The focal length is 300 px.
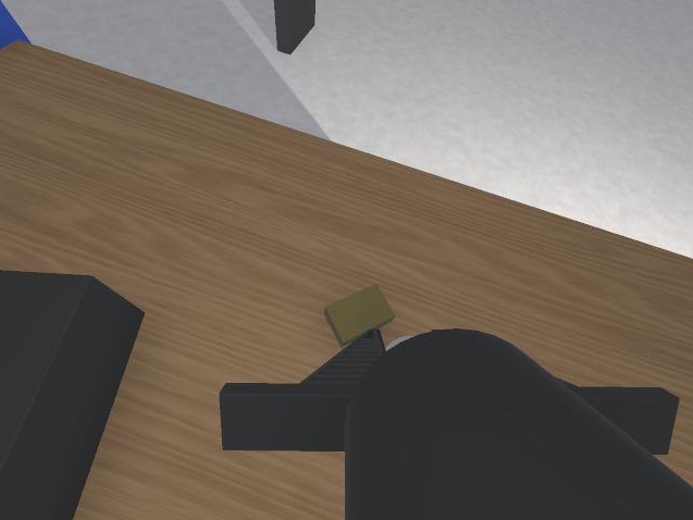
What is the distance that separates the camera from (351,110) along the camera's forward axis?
1.440 meters

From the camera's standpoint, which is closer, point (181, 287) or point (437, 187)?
point (181, 287)

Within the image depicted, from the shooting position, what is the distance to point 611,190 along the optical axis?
139.4 cm

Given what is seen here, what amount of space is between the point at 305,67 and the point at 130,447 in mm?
1761

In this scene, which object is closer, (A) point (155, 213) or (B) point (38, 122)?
(A) point (155, 213)

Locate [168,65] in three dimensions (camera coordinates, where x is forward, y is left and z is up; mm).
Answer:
(1429, 848, 924)

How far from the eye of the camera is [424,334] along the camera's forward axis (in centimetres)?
7.8

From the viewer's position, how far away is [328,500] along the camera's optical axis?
20.2cm

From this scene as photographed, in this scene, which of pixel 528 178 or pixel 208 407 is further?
pixel 528 178

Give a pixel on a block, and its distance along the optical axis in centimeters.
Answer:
[358,314], 24.9 centimeters

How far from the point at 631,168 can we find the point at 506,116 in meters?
0.653

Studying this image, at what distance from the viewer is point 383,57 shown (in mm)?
1702

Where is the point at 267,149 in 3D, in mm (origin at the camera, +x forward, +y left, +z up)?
(350, 92, 128)

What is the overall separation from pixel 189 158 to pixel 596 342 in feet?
1.481

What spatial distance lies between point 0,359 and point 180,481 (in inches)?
4.90

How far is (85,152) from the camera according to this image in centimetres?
31.5

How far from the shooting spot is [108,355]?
0.667ft

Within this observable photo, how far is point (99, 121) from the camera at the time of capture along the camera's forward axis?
33.8 centimetres
